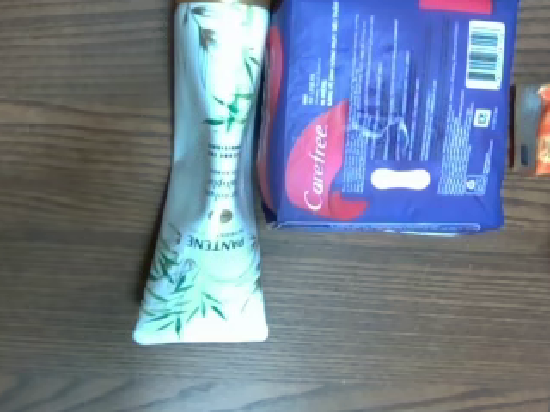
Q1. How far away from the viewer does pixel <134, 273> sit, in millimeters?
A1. 324 mm, roughly.

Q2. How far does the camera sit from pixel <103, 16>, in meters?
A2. Roughly 0.297 m from the viewpoint.

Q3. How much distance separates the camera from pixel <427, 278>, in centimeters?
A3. It's roughly 35.0 cm from the lens.

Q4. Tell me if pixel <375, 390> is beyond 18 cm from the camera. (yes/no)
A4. Yes.

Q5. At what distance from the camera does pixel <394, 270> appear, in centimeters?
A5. Estimated at 34.6 cm.

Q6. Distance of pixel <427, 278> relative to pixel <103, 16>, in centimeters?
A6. approx 24.4 cm

